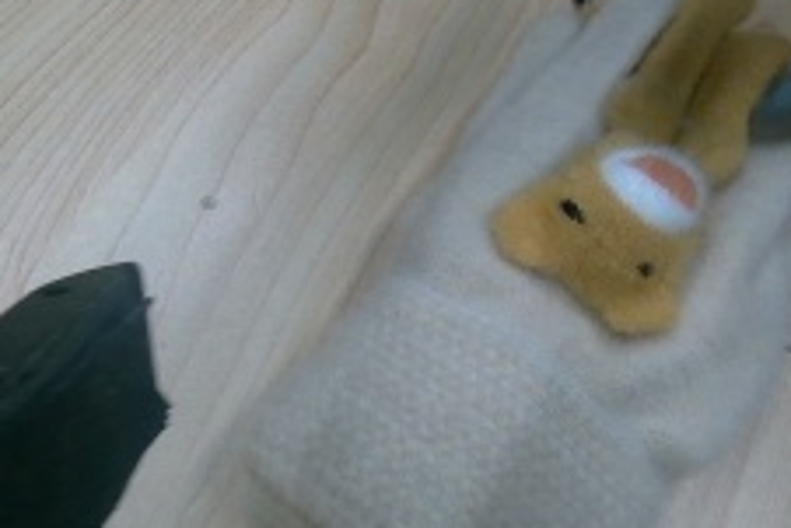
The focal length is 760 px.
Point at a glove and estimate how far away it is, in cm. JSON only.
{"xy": [474, 442], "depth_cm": 13.6}
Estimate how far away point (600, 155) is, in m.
0.153
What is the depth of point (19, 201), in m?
0.188
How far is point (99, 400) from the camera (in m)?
0.075
